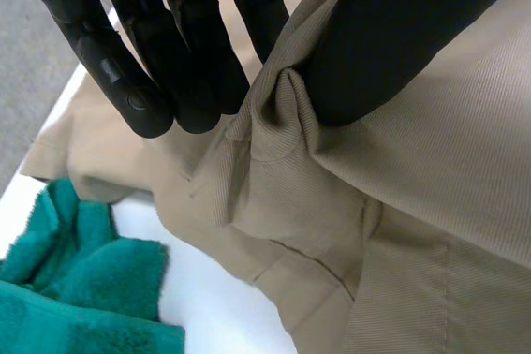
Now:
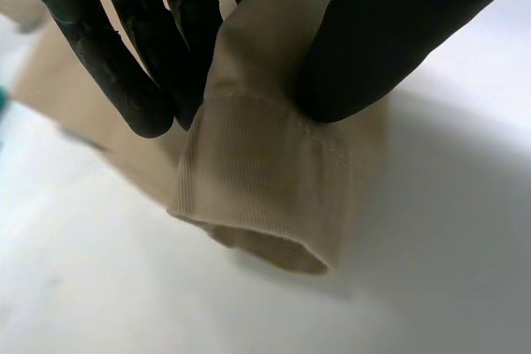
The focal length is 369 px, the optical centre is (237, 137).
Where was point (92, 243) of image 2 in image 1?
out of view
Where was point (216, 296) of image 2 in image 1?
out of view
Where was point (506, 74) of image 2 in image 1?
out of view
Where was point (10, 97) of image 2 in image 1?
[167, 251]
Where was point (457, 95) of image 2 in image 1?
out of view
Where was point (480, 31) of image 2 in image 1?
out of view
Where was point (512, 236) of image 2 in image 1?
out of view
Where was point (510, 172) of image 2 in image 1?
out of view
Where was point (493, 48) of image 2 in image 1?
out of view
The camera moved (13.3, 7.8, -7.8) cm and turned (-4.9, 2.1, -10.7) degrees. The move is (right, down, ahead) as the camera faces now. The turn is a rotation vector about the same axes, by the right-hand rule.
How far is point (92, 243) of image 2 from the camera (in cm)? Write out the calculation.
Match in image 1: out of view, so can't triangulate
Estimated depth ≈ 17.7 cm
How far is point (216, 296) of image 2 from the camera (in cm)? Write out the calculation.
Match in image 1: out of view, so can't triangulate
Estimated depth ≈ 13.6 cm
